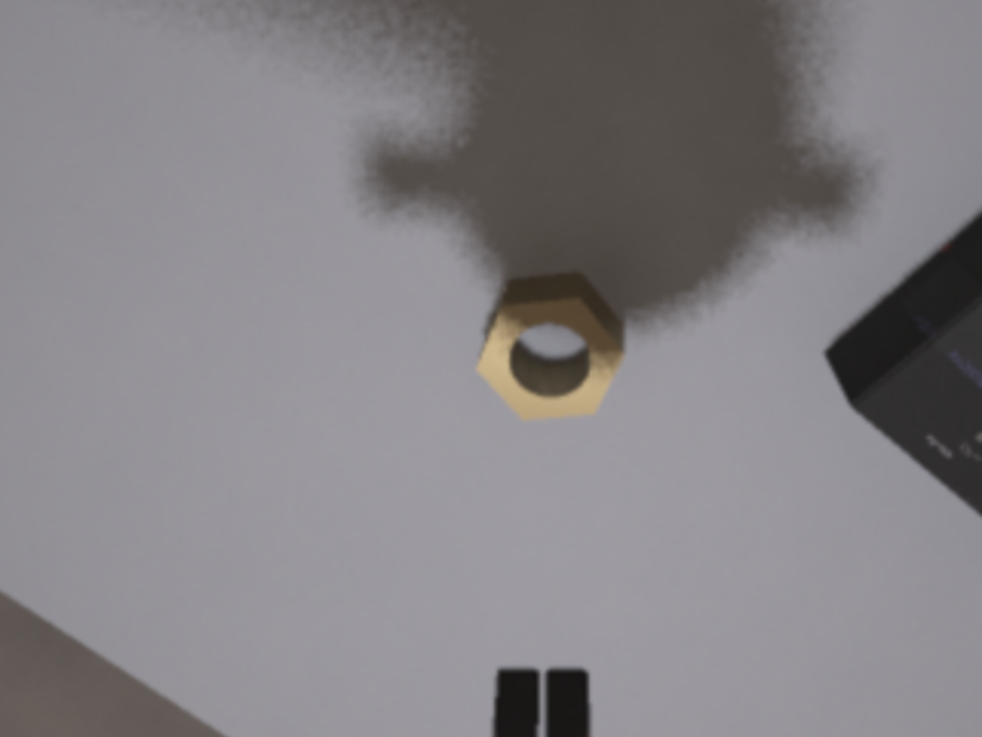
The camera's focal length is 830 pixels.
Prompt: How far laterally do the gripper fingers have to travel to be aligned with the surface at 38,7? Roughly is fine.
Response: Left by 5 inches

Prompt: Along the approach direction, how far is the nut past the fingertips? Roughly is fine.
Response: Around 5 inches

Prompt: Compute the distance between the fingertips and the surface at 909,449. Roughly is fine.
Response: Around 6 inches

